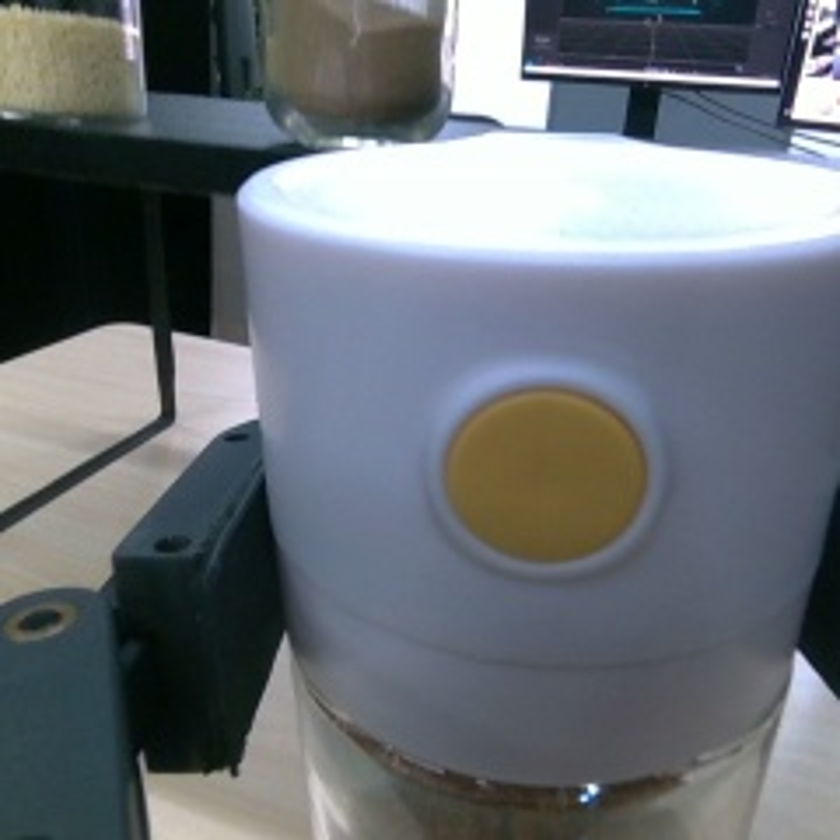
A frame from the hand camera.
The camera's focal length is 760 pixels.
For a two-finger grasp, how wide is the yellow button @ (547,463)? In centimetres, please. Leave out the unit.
1.5
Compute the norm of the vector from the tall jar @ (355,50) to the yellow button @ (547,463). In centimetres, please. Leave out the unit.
19.4
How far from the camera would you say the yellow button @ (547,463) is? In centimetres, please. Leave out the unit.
5.6
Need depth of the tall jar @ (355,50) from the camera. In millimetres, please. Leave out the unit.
214
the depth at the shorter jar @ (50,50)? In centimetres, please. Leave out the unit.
24.6
